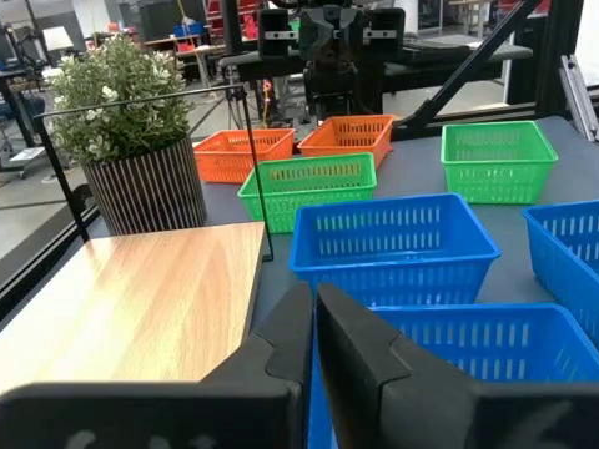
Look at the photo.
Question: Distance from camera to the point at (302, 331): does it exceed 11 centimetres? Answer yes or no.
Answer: no

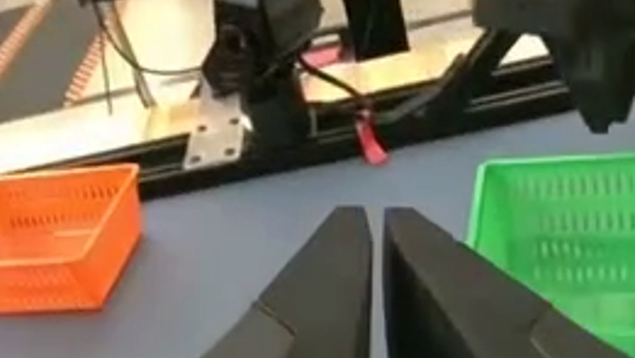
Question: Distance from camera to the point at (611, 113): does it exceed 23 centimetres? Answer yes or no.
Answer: yes

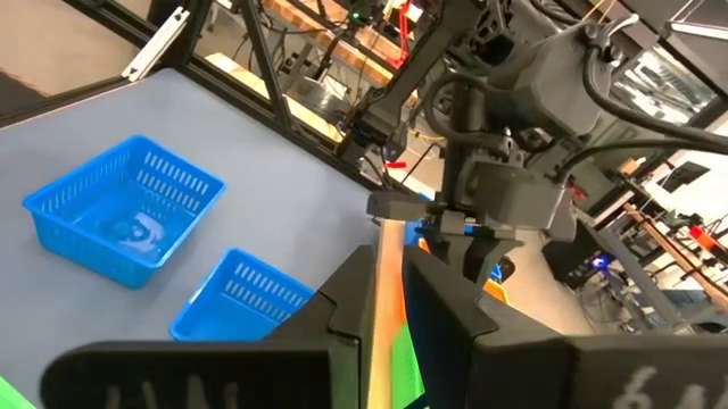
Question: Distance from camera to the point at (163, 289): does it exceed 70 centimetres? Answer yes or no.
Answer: no

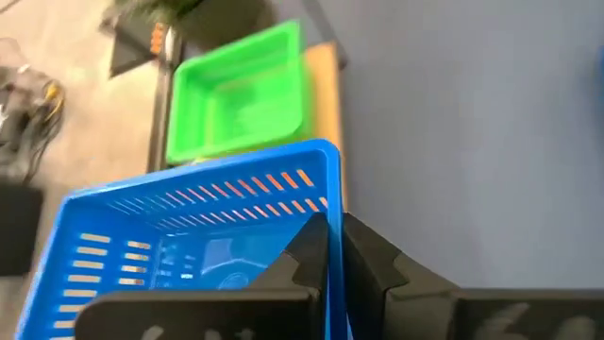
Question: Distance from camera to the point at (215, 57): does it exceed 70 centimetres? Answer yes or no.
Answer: no

